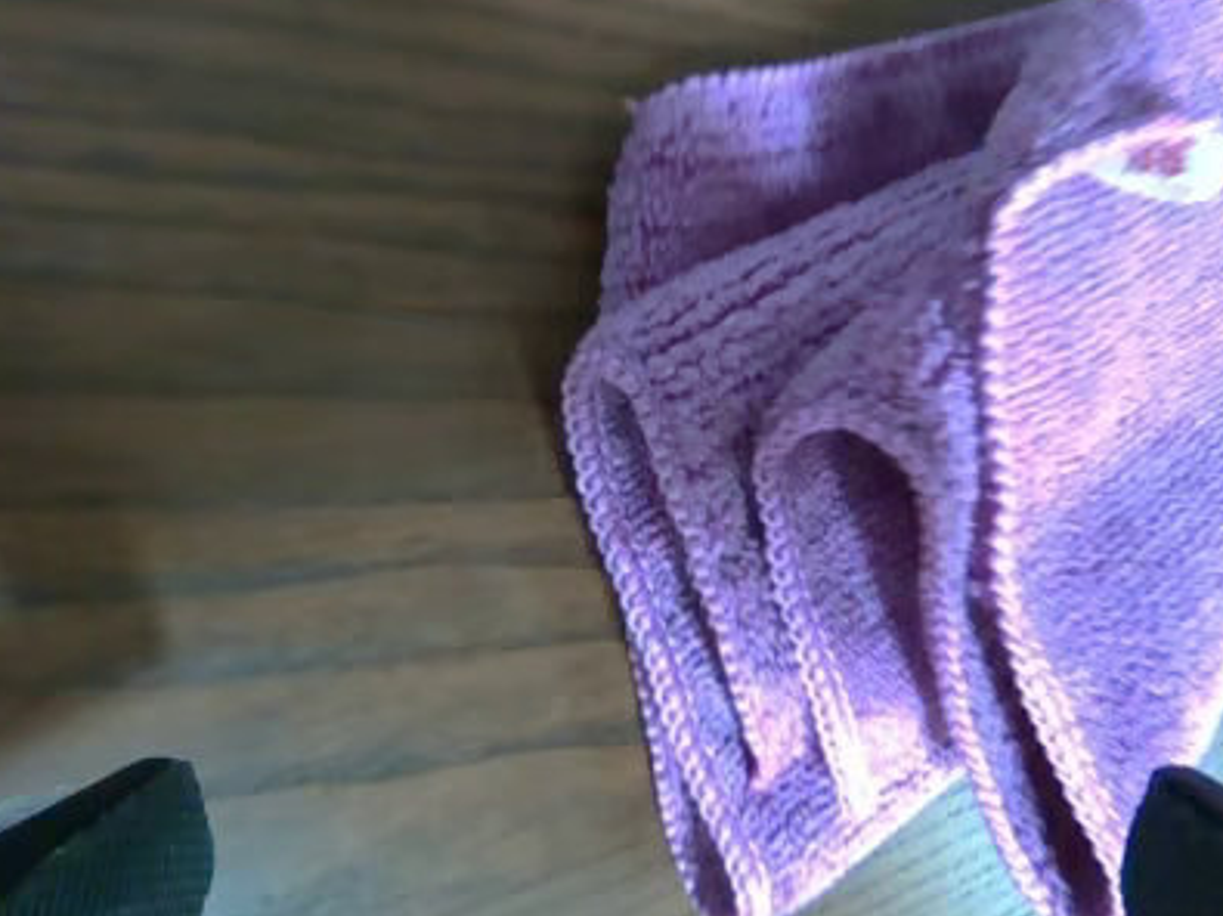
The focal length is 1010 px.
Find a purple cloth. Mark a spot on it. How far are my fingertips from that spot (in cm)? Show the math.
Where the fingertips would meet: pixel (648, 818), depth: about 9.5 cm
Purple cloth: pixel (942, 397), depth: about 12.1 cm
Ahead = object depth - fingertip depth = 12.1 - 9.5 = 2.6 cm
Right of the fingertips: about 3.5 cm
Down from the fingertips: about -4.2 cm
Total distance = sqrt(ahead^2 + right^2 + down^2) = sqrt(2.6^2 + 3.5^2 + (-4.2)^2) = 6.1 cm
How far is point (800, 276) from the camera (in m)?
0.133
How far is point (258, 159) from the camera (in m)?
0.115
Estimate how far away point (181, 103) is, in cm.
11.0
